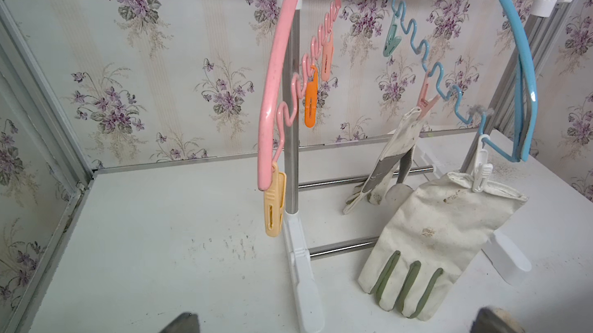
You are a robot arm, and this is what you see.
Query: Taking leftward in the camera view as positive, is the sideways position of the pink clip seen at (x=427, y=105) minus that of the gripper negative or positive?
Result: negative
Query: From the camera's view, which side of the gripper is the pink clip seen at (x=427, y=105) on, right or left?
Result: right
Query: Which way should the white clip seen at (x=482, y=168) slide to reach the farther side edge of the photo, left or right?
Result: left
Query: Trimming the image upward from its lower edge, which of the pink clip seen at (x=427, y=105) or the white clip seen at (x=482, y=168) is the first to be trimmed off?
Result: the white clip
